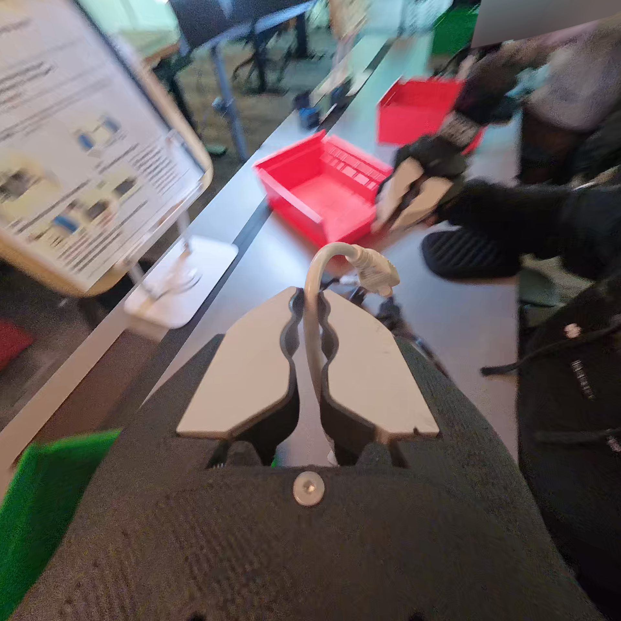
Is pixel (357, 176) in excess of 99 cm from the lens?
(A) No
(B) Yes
(A)
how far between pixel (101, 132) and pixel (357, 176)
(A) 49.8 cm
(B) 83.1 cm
(A)
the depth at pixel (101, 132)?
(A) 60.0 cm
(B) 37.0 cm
(B)
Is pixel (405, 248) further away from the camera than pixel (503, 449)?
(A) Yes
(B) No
(A)
